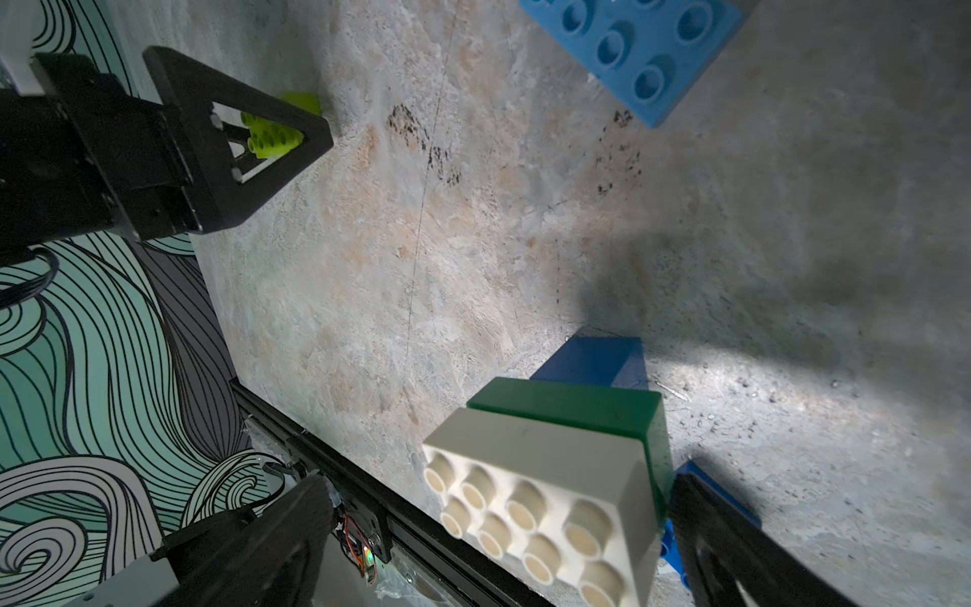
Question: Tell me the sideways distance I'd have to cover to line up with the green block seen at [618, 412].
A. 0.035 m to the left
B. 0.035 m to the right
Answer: B. 0.035 m to the right

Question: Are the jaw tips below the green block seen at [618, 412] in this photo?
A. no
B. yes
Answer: B. yes

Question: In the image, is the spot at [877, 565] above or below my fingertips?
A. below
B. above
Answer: A. below

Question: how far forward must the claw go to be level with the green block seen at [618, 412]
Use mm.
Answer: 11 mm

